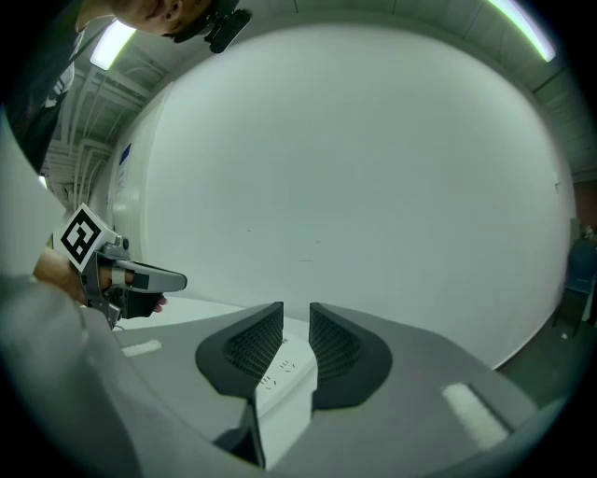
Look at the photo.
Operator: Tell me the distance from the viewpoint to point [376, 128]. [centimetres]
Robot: 30.4 cm.
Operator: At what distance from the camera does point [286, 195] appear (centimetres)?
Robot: 36.5 cm.
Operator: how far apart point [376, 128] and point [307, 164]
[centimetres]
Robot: 22.6 cm.
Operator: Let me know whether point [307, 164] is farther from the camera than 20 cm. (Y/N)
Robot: Y.
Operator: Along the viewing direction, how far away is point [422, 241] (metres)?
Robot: 0.300 m.
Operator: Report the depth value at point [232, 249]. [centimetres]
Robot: 40.7 cm.
